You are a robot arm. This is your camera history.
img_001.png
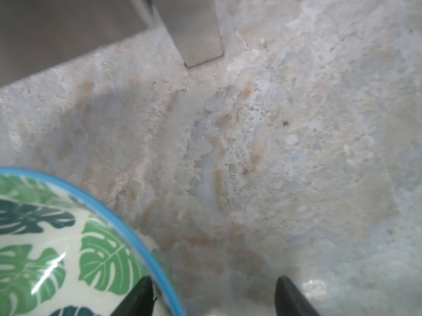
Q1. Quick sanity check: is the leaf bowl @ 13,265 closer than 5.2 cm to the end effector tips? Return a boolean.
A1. false

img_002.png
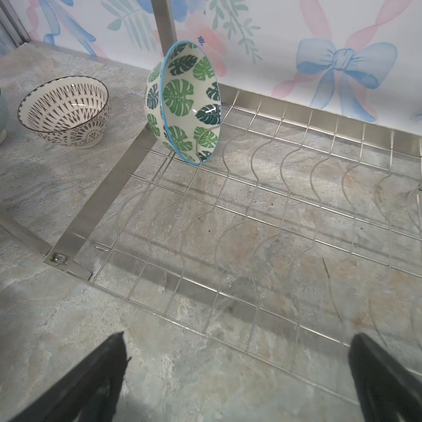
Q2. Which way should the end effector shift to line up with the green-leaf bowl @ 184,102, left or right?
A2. left

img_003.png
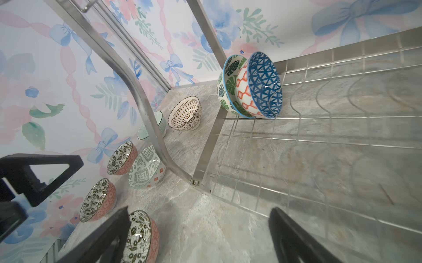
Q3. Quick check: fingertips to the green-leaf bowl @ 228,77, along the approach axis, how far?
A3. roughly 23.4 cm

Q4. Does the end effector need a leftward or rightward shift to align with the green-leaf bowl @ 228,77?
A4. right

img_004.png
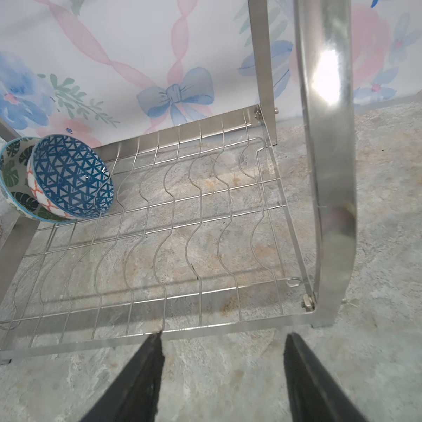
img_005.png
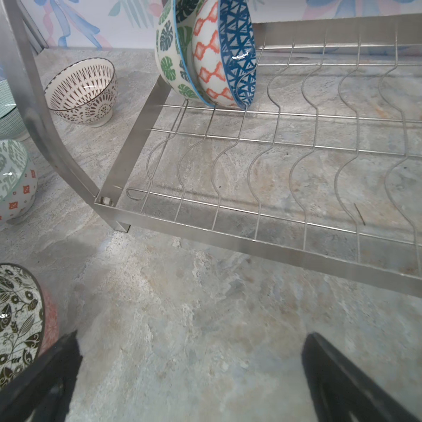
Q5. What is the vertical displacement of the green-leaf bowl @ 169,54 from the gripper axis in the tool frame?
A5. up by 11.2 cm

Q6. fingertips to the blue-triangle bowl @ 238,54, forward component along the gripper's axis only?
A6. roughly 29.6 cm

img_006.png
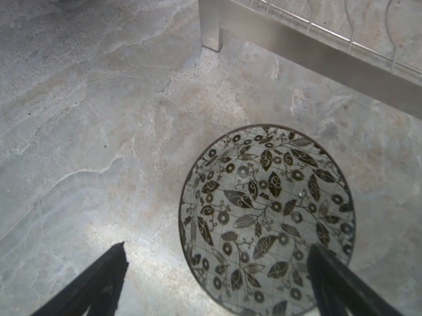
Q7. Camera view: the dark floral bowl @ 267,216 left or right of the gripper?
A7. right

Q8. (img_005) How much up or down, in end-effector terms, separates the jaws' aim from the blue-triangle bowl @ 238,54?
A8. up by 11.9 cm

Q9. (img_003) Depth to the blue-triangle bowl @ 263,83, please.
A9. roughly 32.0 cm

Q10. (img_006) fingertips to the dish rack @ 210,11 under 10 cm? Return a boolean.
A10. false

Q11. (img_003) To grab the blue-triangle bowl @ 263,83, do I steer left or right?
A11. right

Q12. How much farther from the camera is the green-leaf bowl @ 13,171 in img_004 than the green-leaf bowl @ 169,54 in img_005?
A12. 5.6 cm

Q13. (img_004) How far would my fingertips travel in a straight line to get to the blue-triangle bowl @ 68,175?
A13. roughly 37.3 cm

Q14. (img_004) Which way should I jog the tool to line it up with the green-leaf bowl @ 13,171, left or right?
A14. left

